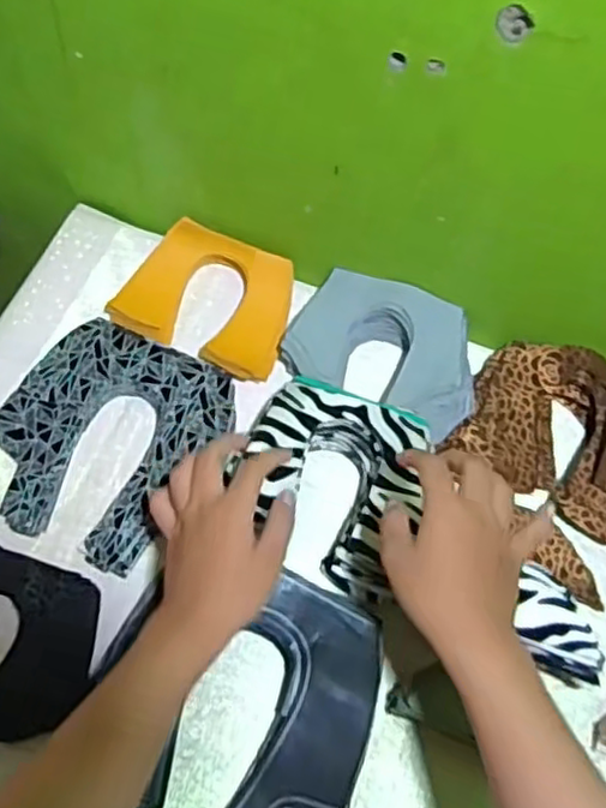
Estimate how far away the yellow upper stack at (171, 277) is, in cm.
73.7
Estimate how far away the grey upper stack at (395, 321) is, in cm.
69.5
